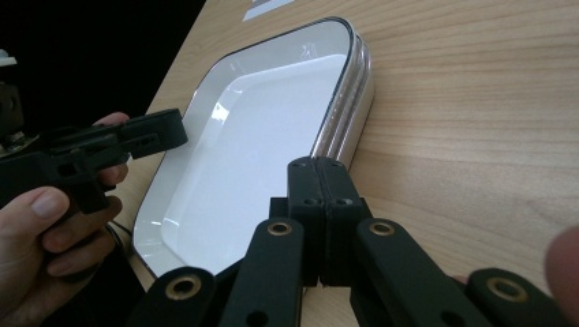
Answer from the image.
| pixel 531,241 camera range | 8.5 cm. |
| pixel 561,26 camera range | 10.3 cm. |
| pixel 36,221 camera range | 17.1 cm. |
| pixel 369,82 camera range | 13.5 cm. |
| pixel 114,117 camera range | 23.2 cm. |
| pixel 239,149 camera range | 20.3 cm. |
